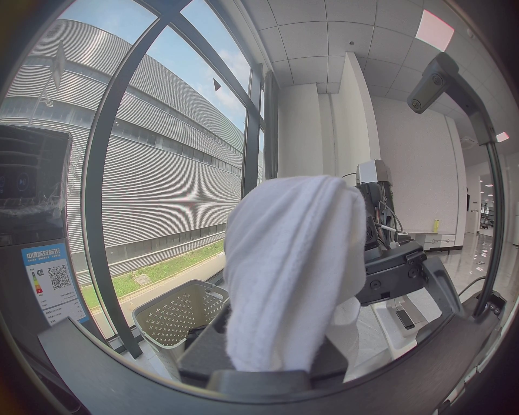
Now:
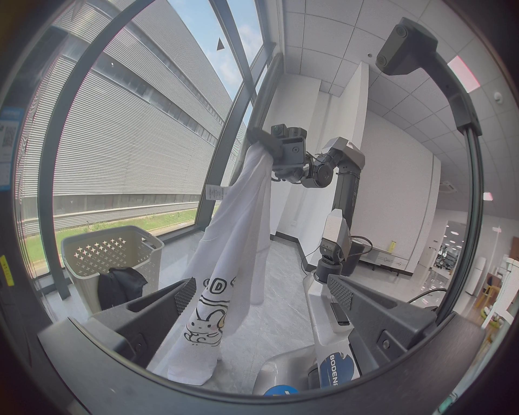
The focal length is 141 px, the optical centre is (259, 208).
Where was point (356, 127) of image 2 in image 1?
[368, 121]
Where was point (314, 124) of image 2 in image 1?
[324, 129]
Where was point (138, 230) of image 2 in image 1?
[200, 282]
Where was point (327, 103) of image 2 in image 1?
[329, 103]
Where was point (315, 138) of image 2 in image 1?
[329, 143]
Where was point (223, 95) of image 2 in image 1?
[234, 130]
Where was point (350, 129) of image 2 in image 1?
[362, 125]
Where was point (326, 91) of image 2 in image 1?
[324, 92]
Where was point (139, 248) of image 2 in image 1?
[204, 299]
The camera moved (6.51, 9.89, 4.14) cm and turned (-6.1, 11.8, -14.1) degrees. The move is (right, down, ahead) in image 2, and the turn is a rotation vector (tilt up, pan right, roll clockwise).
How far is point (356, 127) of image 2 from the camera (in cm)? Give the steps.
Match in image 1: (368, 121)
Lens distortion: too large to triangulate
Depth ≈ 119.7 cm
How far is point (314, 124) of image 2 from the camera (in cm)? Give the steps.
Match in image 1: (324, 129)
Lens distortion: too large to triangulate
Depth ≈ 196.5 cm
